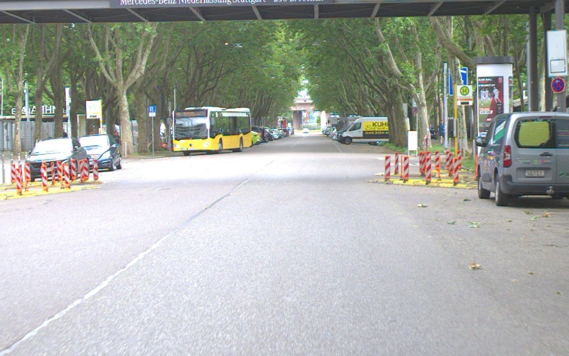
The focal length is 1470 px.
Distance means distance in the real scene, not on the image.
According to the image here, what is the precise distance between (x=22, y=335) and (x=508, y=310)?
4014mm

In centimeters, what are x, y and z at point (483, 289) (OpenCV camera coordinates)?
(189, 105, 1399)

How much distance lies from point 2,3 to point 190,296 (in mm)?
27938

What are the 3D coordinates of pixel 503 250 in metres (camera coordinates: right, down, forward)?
(2.72, 0.90, 18.28)

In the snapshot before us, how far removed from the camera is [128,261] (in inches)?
675

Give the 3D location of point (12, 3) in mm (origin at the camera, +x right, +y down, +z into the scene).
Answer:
(-7348, -4679, 40016)

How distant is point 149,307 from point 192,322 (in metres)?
1.06

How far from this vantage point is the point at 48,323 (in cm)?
1189

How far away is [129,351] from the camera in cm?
1026

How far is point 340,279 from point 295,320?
310 cm

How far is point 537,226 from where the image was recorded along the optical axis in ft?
73.3

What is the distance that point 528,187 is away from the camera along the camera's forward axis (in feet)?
88.8

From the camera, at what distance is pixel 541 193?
2745 centimetres

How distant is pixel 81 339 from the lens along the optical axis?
10.8 m

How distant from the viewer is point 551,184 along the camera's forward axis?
1068 inches

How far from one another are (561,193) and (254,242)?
931 cm

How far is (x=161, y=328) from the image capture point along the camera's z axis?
11360 mm
